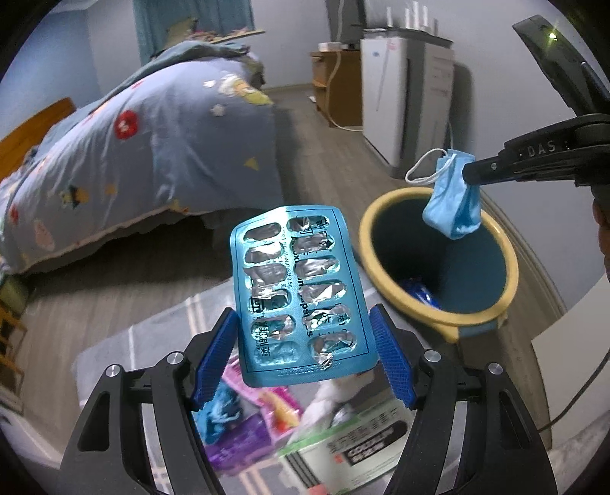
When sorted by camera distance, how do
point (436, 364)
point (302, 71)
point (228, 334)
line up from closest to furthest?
point (436, 364)
point (228, 334)
point (302, 71)

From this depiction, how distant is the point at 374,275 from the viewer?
0.265 metres

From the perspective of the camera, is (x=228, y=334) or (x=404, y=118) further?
(x=404, y=118)

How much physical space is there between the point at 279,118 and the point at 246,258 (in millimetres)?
1709

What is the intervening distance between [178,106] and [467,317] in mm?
607

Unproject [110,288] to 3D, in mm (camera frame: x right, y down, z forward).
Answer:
(-693, 131, 615)

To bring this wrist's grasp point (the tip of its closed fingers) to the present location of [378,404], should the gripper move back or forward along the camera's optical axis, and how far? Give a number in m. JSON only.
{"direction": "forward", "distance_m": 0.046}

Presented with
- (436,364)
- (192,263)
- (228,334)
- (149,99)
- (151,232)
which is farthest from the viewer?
(151,232)

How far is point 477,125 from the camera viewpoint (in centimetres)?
57.5

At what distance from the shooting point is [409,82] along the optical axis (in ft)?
1.854

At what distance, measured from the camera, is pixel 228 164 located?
44.7 centimetres

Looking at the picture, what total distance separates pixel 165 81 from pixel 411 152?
32.82 inches

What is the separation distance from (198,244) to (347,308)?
706 mm

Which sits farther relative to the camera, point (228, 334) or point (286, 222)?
point (286, 222)

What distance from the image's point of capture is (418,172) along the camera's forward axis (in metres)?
0.840

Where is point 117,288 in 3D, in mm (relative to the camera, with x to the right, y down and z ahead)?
(-647, 128, 611)

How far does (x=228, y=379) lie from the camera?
0.207 meters

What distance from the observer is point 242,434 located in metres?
0.168

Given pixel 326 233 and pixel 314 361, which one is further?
pixel 326 233

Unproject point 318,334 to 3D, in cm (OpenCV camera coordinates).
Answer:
(0.6, 3.8, 10.5)

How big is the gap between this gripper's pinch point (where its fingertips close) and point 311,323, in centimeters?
2.4

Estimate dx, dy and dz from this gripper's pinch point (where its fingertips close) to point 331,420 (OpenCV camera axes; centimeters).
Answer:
(2.6, 12.9, 5.3)

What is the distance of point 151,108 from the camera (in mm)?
360

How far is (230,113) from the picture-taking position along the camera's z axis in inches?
15.41

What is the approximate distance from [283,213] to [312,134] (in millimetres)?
1270

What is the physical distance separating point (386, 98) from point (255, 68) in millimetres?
563

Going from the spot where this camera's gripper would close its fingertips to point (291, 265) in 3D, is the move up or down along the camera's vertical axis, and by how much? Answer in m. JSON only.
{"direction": "up", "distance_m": 0.028}
